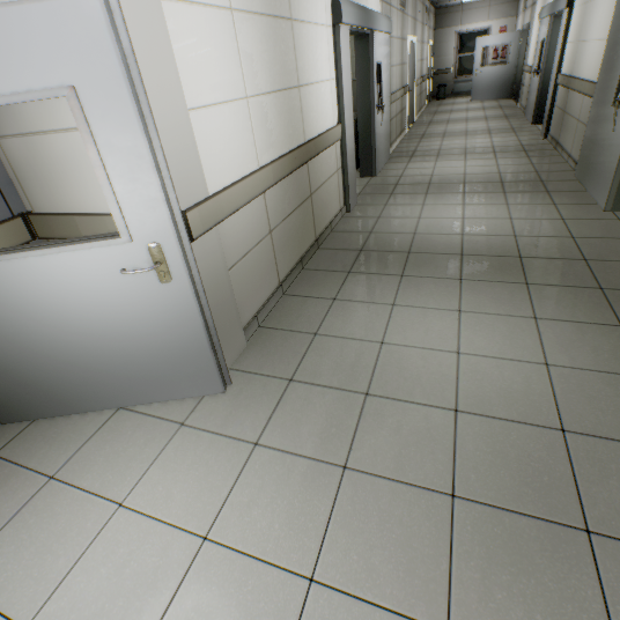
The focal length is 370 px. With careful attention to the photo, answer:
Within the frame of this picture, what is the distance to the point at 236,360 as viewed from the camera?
2674mm

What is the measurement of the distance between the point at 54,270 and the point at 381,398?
1.89 metres

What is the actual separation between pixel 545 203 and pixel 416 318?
2971 mm

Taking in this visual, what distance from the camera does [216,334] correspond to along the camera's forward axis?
2198 millimetres

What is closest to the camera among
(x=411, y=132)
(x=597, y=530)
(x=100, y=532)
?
(x=597, y=530)

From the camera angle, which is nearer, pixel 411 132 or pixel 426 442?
pixel 426 442

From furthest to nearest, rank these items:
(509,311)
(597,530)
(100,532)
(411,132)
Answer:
1. (411,132)
2. (509,311)
3. (100,532)
4. (597,530)

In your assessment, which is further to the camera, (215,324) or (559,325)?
(559,325)

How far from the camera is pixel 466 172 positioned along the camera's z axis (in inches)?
235

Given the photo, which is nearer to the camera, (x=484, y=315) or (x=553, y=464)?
(x=553, y=464)

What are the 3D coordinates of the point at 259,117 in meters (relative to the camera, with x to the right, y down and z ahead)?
(-0.38, -1.44, 2.68)

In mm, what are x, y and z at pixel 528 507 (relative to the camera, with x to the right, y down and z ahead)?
(930, 838, 1655)

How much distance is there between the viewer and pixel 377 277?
3.45m

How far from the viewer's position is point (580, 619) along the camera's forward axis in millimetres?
1341

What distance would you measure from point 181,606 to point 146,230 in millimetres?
1579

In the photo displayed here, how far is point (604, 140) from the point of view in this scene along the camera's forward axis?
420 cm

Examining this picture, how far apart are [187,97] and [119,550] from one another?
2.25m

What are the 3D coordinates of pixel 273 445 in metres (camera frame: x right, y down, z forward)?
(-0.20, 0.73, 2.04)

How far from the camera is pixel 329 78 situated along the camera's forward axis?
396 cm

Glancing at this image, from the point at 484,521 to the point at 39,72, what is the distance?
101 inches

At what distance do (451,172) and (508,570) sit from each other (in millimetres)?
5863

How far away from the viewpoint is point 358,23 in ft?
14.2

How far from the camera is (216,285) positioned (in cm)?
236
